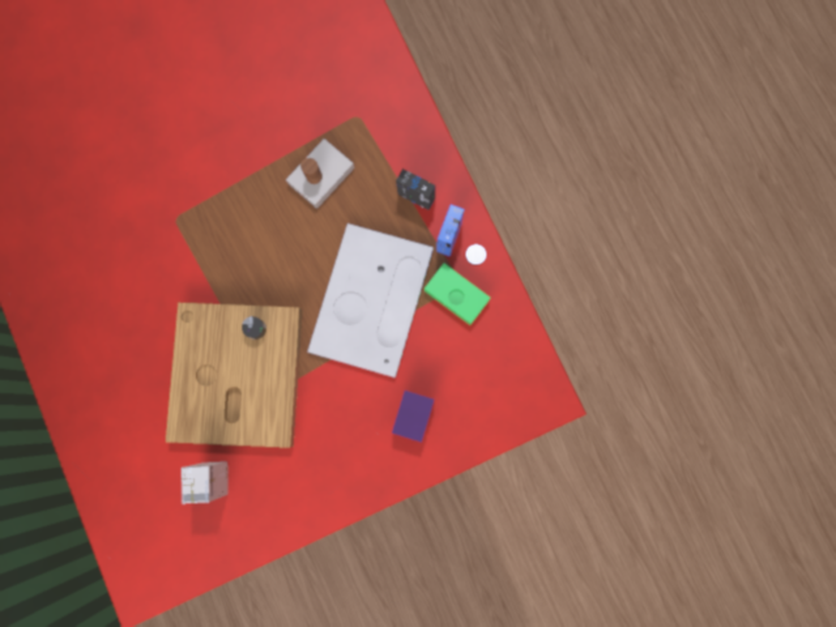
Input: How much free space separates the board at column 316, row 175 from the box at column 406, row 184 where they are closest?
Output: 0.064 m
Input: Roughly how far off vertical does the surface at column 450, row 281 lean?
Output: 89°
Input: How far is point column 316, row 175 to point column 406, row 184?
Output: 0.109 m
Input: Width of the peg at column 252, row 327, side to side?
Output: 0.025 m
